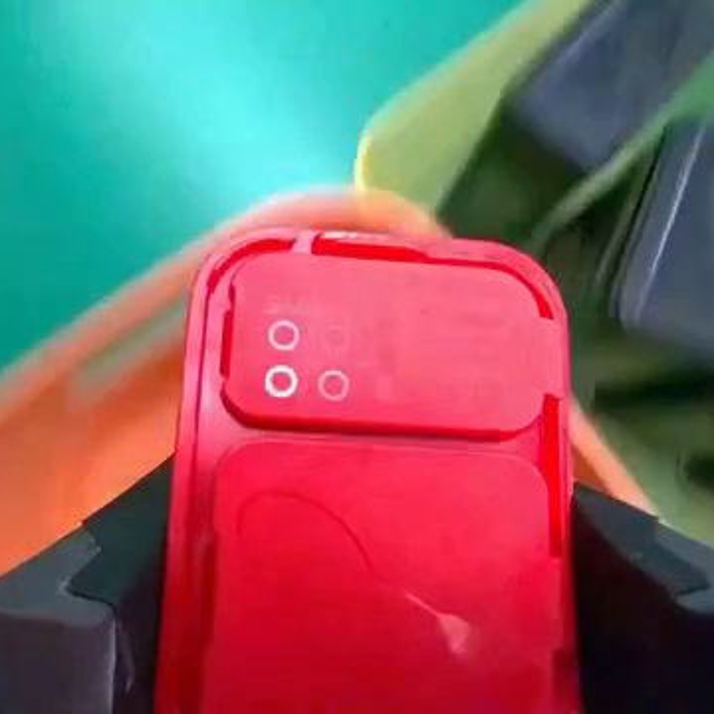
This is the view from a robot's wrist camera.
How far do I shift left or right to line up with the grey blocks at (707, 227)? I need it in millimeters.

right by 87 mm

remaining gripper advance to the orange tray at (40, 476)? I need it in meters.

0.079 m

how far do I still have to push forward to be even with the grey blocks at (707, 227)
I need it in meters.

0.054 m

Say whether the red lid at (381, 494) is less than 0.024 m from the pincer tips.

no

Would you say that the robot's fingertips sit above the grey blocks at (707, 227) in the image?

no

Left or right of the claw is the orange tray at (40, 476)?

left

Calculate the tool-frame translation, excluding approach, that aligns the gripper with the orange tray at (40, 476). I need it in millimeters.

left by 87 mm, then down by 49 mm

